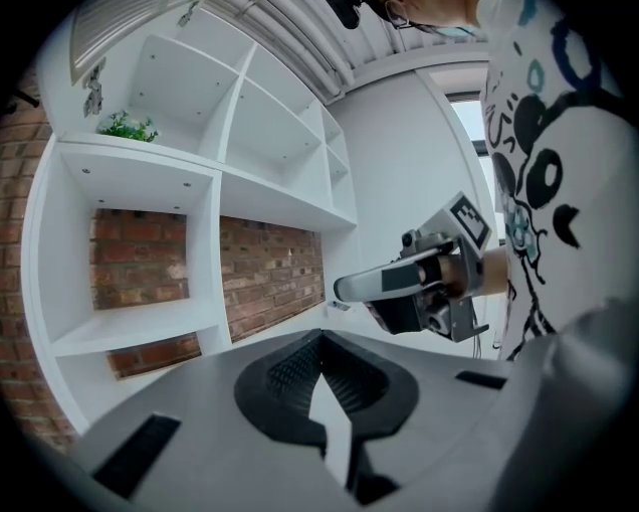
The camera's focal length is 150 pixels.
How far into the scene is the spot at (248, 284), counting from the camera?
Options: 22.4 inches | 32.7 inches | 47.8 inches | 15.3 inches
22.4 inches
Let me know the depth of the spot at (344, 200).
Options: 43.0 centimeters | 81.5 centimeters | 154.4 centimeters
81.5 centimeters
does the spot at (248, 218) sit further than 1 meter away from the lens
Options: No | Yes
No
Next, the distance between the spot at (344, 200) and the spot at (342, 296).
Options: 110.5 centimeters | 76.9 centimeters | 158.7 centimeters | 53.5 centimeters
76.9 centimeters
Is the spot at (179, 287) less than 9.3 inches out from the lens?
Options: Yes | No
No
